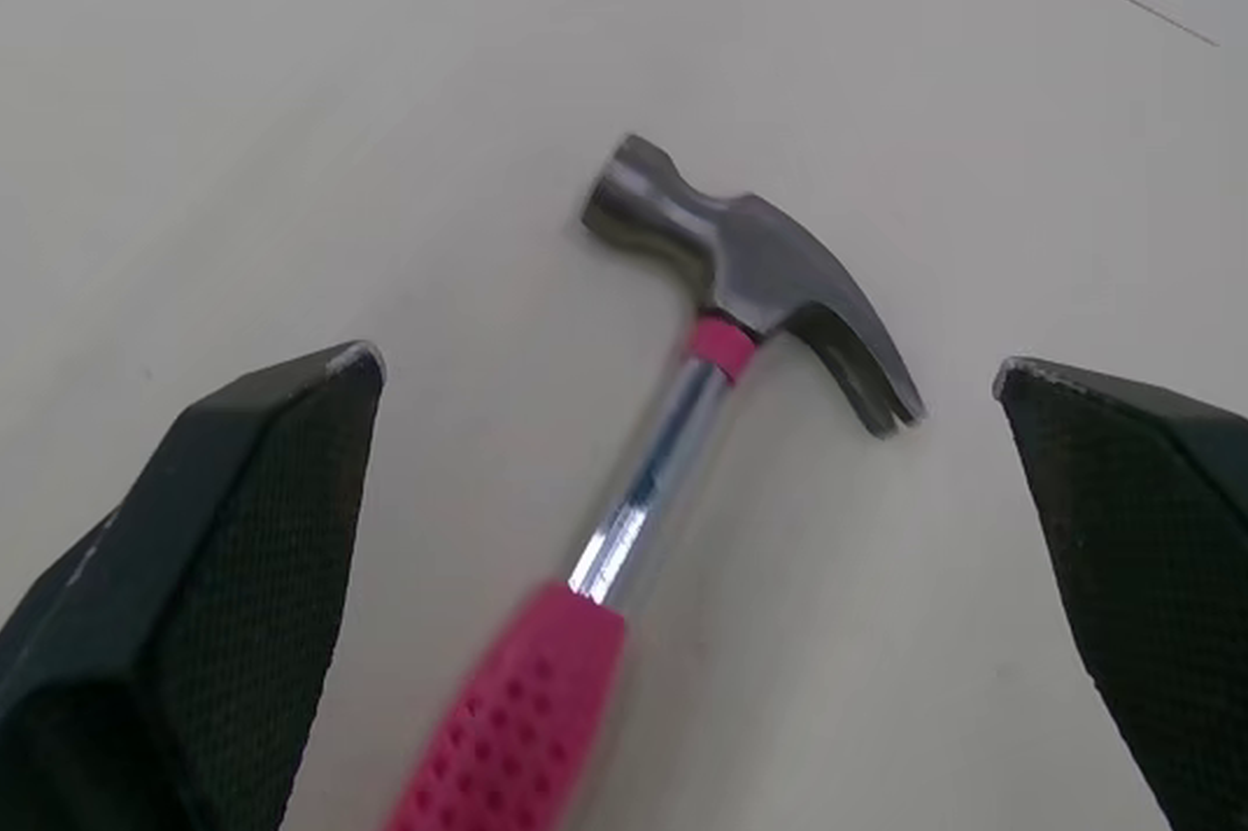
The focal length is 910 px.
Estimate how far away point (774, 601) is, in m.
0.14
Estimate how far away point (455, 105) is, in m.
0.17
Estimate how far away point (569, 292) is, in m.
0.16
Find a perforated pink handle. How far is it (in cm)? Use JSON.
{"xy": [487, 794], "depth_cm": 12.2}
